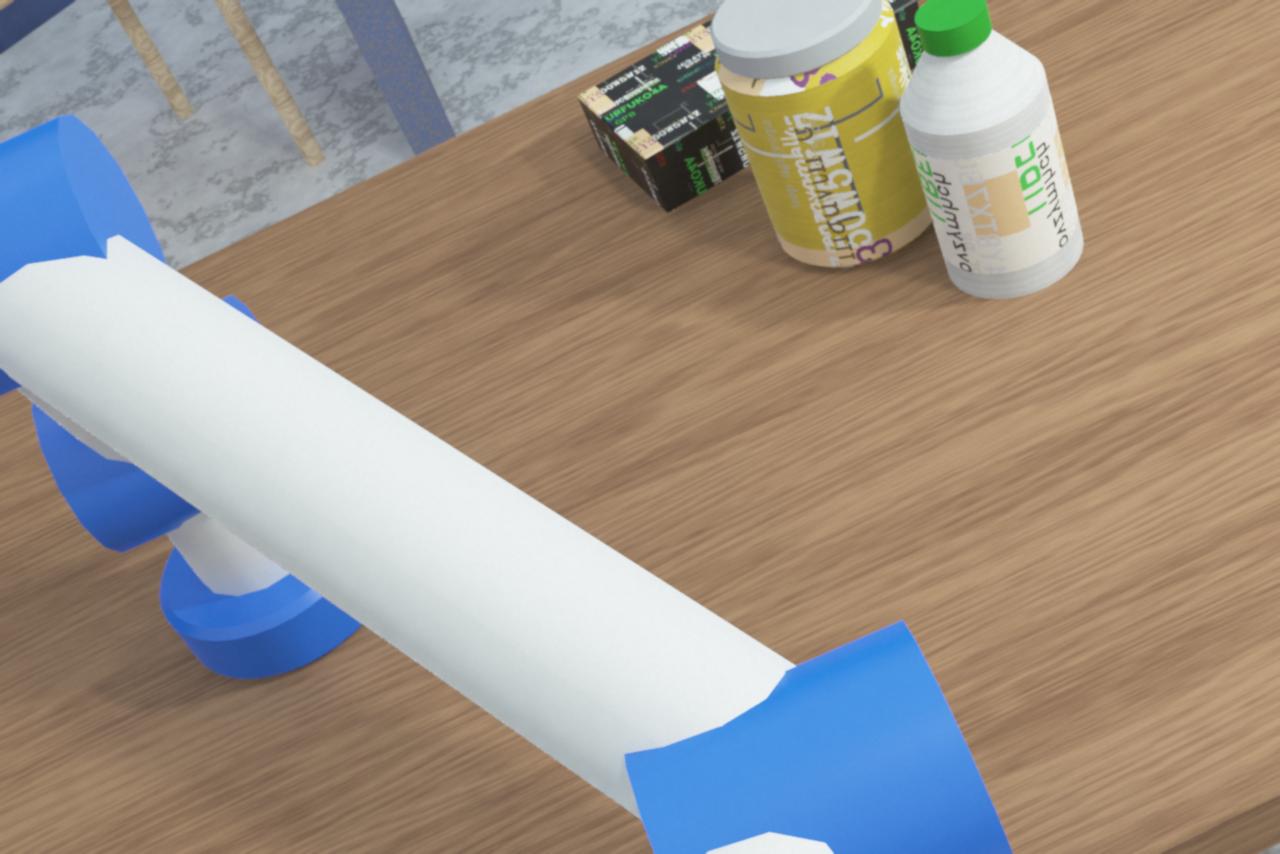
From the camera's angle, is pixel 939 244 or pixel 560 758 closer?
pixel 560 758

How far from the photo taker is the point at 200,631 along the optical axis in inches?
30.61

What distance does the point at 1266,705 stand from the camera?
607mm

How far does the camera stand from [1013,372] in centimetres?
76.8

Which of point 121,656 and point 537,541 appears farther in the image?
point 121,656

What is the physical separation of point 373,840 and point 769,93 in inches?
14.36

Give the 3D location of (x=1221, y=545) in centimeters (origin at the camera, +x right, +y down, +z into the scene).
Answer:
(21.7, 4.4, 66.3)

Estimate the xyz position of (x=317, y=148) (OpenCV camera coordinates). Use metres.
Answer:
(-0.454, -0.392, 2.494)

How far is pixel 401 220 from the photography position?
1.037m

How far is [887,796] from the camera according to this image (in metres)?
0.470

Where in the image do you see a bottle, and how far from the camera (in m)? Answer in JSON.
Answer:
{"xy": [989, 155], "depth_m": 0.752}

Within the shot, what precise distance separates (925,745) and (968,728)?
0.178 metres

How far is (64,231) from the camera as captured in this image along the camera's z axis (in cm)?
59.6

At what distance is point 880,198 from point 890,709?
39.8 cm

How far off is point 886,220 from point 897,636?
1.227 ft

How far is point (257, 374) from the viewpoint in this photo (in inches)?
22.37

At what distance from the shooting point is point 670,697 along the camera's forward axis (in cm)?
49.9

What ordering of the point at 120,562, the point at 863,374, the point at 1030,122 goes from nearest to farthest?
1. the point at 1030,122
2. the point at 863,374
3. the point at 120,562
